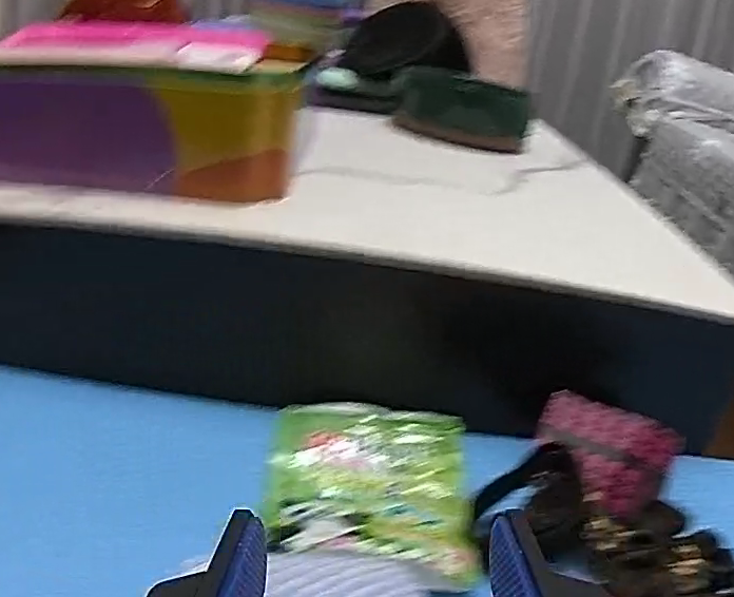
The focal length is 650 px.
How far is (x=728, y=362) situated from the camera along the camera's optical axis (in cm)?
34.7

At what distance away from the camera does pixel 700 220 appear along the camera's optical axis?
129.0cm

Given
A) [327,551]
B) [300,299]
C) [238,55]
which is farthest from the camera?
[238,55]

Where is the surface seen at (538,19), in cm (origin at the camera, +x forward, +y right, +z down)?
(198.5, 56.2, -94.5)

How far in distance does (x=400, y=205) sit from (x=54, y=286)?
0.208 m

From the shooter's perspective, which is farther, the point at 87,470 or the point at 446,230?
the point at 446,230

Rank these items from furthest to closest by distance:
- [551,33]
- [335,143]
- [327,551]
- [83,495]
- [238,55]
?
1. [551,33]
2. [335,143]
3. [238,55]
4. [83,495]
5. [327,551]

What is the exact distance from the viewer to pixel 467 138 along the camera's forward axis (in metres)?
0.598

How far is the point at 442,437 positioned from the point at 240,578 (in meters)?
0.257

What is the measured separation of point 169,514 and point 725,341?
1.039ft

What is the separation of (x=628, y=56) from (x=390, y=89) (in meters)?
1.698

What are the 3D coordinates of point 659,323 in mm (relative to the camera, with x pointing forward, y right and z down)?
(334, 161, 11)

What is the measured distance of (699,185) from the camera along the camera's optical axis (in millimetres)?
1311

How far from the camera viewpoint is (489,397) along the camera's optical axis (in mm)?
353

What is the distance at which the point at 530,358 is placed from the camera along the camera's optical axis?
1.123 ft

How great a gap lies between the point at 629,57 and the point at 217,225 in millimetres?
2122

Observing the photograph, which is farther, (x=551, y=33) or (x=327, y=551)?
(x=551, y=33)

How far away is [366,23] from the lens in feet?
2.431

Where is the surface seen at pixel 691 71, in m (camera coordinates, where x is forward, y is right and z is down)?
(1.542, 0.873, -0.641)

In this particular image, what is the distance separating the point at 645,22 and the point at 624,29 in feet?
0.307

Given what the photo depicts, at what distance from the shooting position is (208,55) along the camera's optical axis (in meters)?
0.356

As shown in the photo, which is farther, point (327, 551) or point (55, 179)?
point (55, 179)

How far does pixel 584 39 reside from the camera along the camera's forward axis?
1994 millimetres
